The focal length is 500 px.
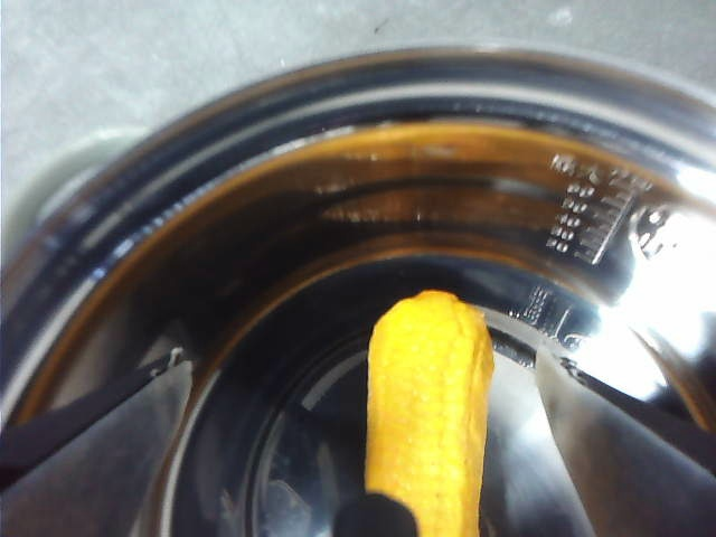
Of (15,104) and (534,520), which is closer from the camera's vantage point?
(534,520)

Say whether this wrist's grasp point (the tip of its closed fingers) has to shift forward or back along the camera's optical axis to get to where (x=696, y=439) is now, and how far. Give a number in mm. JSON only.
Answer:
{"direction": "back", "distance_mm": 44}

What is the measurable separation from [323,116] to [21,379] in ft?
0.337

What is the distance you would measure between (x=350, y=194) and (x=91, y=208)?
7.6 cm

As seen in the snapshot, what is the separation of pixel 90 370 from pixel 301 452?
0.096 meters

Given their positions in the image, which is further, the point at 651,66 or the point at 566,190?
the point at 651,66

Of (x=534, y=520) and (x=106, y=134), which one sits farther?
(x=106, y=134)

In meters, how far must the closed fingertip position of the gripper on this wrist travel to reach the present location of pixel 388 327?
0.033

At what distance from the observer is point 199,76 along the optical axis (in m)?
0.355

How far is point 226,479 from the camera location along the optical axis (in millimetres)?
193

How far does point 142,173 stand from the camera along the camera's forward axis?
141mm

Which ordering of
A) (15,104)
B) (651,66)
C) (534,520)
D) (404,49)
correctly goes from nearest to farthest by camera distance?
(404,49) → (534,520) → (651,66) → (15,104)

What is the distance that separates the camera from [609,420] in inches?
4.02

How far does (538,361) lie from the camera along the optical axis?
0.442ft

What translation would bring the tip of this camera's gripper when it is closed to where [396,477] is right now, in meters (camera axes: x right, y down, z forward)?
(0.009, 0.035, 0.012)

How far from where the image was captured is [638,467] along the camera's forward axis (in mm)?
94

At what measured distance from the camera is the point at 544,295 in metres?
0.187

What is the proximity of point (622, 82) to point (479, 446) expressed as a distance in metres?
0.108

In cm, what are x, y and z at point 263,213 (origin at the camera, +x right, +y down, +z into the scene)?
(-3.3, -1.7, 16.1)

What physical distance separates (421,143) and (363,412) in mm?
115

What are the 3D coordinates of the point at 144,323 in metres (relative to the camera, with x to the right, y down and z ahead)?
(-0.067, 0.017, 0.153)

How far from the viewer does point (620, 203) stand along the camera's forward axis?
0.469 ft

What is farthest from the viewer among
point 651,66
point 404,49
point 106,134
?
point 106,134

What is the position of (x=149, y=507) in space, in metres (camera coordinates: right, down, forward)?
(-0.073, 0.081, 0.170)

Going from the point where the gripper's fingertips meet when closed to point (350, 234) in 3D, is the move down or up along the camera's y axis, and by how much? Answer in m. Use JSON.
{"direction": "up", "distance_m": 0.038}

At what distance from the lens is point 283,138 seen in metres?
0.145

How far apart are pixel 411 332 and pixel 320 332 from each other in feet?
0.190
